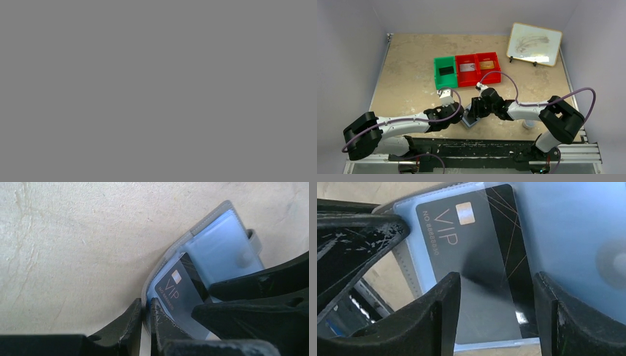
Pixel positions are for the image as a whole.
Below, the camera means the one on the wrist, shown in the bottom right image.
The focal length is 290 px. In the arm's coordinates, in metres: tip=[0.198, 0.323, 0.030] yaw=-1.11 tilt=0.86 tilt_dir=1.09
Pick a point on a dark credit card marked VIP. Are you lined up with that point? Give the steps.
Dark credit card marked VIP: pixel (469, 243)
Spot straight below the gripper: (499, 276)
Gap right in the picture ≈ -0.015 m
Gap up in the picture ≈ 0.017 m
Picture right, in the arm's axes = (cos(yaw), sin(yaw)) = (cos(-1.11), sin(-1.11)) = (0.445, -0.896)
Picture up, in the arm's axes = (-sin(yaw), cos(yaw)) = (0.896, 0.445)
Move = gap right * picture right + gap up * picture up = -0.015 * (0.445, -0.896) + 0.017 * (0.896, 0.445) = (0.009, 0.021) m
Target = tip + move = (0.198, 0.323) + (0.009, 0.021) = (0.207, 0.344) m
Distance to move = sqrt(0.009^2 + 0.021^2) = 0.023 m
Lined up (within 0.02 m)? 0.023 >= 0.02, so no
